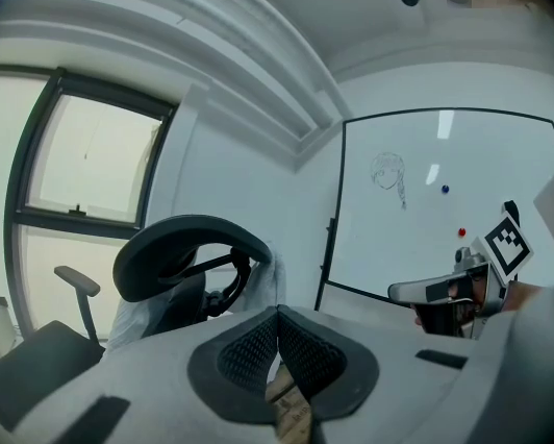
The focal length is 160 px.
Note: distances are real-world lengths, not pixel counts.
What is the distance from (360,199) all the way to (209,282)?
0.95 meters

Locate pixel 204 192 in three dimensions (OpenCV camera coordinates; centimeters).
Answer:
(-40.6, -17.0, 83.0)

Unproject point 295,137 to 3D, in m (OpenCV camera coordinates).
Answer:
(0.173, -0.794, 1.374)

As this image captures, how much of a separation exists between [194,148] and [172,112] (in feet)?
1.33

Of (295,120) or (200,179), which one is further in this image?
(295,120)

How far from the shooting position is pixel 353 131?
0.75m

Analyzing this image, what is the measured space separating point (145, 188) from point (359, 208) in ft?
3.93

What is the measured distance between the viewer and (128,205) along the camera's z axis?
74.4cm

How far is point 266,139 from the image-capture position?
1.13m

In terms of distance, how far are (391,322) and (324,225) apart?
771 mm

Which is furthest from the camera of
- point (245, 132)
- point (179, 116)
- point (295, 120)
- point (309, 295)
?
point (295, 120)

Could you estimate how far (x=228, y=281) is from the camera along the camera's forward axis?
3.168 feet

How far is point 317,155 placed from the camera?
1.27 metres

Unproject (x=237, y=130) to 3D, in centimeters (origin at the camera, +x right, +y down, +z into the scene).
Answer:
(-25.4, -60.8, 94.9)

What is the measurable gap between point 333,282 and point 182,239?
74.1 cm

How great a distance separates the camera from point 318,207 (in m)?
1.19

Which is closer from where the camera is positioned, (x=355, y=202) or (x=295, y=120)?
(x=355, y=202)

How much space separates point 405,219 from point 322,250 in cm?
64.0

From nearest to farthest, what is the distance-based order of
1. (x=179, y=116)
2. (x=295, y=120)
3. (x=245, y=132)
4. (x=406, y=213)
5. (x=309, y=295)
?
1. (x=406, y=213)
2. (x=179, y=116)
3. (x=245, y=132)
4. (x=309, y=295)
5. (x=295, y=120)

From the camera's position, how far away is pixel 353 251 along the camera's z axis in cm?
67.6

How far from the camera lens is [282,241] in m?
1.33

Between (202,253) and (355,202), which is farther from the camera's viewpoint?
(202,253)

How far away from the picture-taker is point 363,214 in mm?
670
